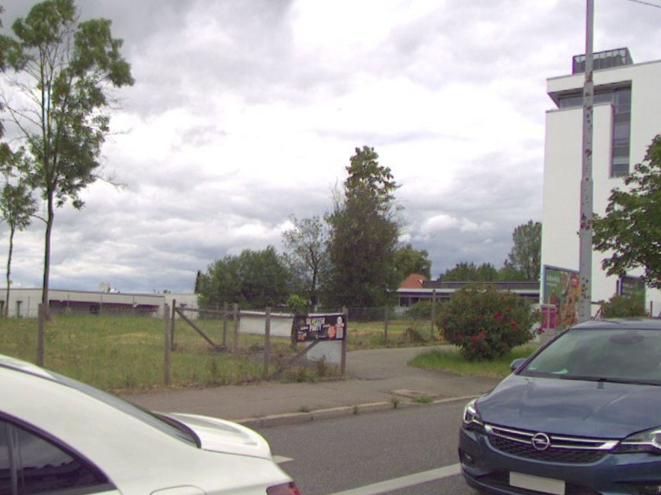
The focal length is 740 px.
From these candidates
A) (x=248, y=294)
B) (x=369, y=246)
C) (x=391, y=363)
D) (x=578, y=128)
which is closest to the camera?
(x=391, y=363)

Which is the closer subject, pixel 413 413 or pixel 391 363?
pixel 413 413

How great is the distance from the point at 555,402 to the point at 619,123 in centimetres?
7896

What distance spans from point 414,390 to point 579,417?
813cm

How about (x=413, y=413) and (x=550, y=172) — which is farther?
(x=550, y=172)

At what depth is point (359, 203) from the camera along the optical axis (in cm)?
6088

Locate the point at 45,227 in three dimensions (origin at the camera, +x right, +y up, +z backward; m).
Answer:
(-12.53, 0.93, -31.45)

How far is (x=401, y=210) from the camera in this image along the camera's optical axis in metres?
67.2

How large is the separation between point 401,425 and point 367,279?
51.2m

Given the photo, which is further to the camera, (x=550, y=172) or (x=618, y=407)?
(x=550, y=172)

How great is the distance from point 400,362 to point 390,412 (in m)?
8.00

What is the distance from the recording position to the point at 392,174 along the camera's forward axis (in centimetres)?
6674

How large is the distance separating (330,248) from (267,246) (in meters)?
11.6

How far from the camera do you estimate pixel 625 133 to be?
78.9 m

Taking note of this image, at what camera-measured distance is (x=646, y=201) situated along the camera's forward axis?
93.7ft

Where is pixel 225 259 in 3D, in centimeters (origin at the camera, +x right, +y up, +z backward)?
(-808, -86, -5695)

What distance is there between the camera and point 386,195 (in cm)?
6930

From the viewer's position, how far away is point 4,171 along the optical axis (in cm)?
3869

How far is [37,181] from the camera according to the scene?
31.6m

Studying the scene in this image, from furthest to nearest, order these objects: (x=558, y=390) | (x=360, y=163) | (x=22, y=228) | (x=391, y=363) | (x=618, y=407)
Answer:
(x=360, y=163), (x=22, y=228), (x=391, y=363), (x=558, y=390), (x=618, y=407)

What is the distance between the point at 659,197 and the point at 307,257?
113 ft

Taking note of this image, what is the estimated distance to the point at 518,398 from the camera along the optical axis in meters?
5.97

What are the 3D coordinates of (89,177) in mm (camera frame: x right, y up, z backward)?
(-10347, 2982, -31097)
